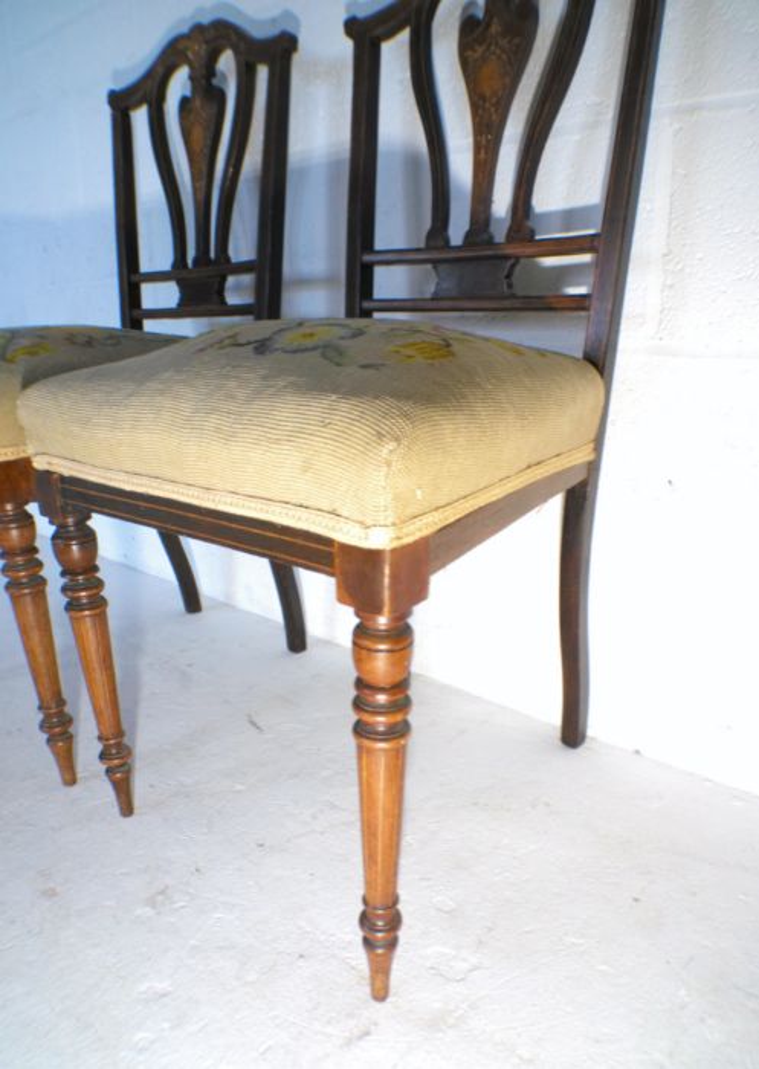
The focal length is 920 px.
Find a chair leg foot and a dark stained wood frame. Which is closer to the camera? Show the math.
Chair leg foot: at (381, 778), depth ≈ 76.1 cm
Dark stained wood frame: at (209, 206), depth ≈ 135.5 cm
Depths: 76.1 < 135.5
Closer to the camera: chair leg foot
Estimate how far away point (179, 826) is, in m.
1.069
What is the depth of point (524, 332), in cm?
120.1
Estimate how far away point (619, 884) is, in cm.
97.4
